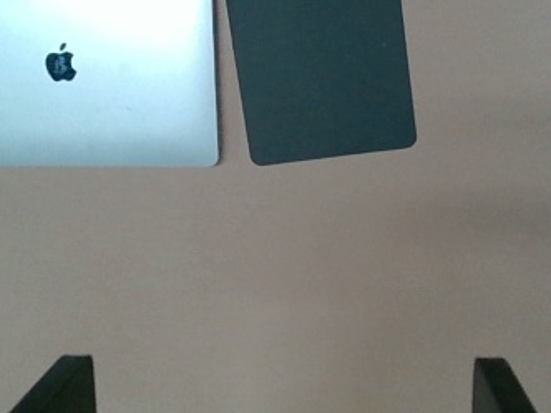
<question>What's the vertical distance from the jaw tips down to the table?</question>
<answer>47.1 cm.</answer>
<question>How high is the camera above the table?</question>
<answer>62.1 cm.</answer>
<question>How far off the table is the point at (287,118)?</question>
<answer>0.0 cm.</answer>
